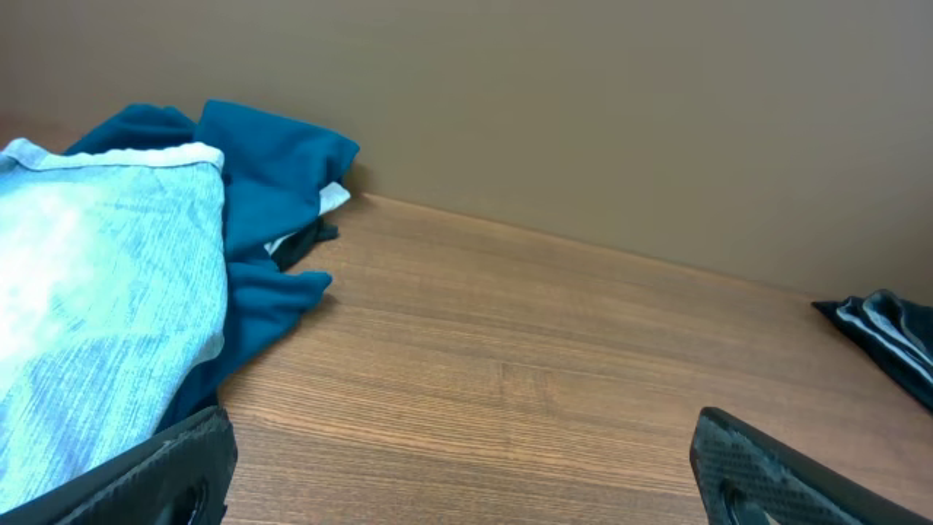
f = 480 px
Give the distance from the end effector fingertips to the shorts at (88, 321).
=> ~26 centimetres
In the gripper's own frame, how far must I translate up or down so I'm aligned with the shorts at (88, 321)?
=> 7 centimetres down
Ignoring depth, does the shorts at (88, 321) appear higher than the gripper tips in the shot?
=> yes
